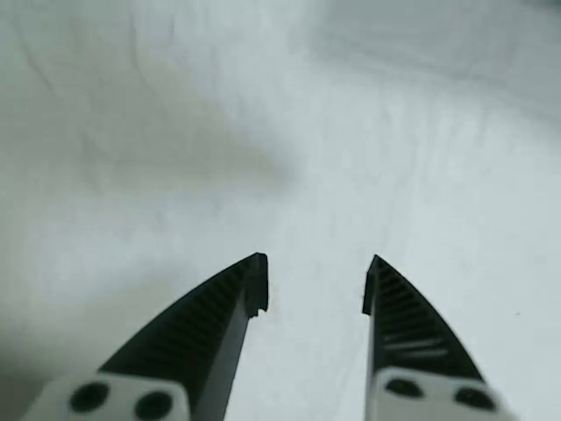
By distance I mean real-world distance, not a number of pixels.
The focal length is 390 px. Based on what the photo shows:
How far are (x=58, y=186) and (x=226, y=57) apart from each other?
3.31 inches

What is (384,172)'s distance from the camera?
0.552 ft

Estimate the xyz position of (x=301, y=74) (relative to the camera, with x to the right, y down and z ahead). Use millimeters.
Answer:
(5, -55, 158)

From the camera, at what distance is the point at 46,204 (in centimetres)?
15.9

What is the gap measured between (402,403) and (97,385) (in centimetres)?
5.6

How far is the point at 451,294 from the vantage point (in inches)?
7.13

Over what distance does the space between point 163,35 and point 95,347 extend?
0.434 ft

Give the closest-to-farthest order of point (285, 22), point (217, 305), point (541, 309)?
point (217, 305), point (285, 22), point (541, 309)

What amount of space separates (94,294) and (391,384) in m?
0.136

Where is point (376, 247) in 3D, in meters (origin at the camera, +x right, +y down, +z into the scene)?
(0.038, 0.016, 0.174)

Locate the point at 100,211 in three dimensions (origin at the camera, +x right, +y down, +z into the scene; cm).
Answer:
(-7.7, 0.0, 16.1)

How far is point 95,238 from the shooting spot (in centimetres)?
16.3

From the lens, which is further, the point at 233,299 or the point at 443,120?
the point at 443,120

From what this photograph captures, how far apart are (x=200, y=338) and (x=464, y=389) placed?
0.186ft

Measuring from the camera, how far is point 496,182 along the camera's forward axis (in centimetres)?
17.4

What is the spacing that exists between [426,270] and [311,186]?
6.5 centimetres

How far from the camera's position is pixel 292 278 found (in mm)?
173

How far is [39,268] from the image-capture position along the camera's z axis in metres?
0.163

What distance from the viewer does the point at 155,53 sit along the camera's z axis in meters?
0.153

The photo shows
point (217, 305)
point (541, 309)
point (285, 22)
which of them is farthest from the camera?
point (541, 309)

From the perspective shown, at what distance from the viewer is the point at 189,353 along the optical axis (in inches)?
3.44

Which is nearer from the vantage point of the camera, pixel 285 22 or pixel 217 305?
pixel 217 305
